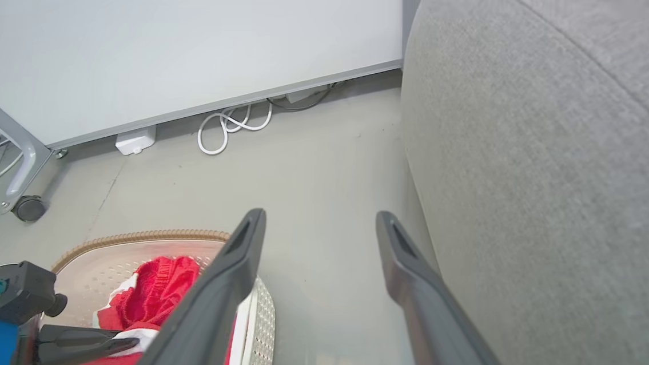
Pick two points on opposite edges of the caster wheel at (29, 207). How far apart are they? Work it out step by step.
Real size ≈ 6.7 cm
Edge pixels: (19, 218), (41, 196)
Apparent size = √((41 − 19)² + (218 − 196)²) = 31 px
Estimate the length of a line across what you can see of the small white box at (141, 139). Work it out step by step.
Real size ≈ 10.4 cm
Edge pixels: (115, 147), (156, 136)
Apparent size = √((156 − 115)² + (147 − 136)²) = 42 px
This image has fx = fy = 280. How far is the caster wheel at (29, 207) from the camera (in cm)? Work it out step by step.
Distance = focal length × real size / apparent size = 280 × 6.7 / 31 = 60.5 cm
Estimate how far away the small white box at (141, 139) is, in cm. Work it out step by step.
Distance = focal length × real size / apparent size = 280 × 10.4 / 42 = 69.3 cm
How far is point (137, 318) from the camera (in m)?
0.331
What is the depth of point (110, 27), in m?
0.504
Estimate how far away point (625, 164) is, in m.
0.097
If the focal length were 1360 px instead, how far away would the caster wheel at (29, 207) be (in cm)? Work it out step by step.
Distance = focal length × real size / apparent size = 1360 × 6.7 / 31 = 293.9 cm
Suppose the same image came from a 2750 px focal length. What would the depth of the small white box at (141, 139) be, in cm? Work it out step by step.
Distance = focal length × real size / apparent size = 2750 × 10.4 / 42 = 681.0 cm
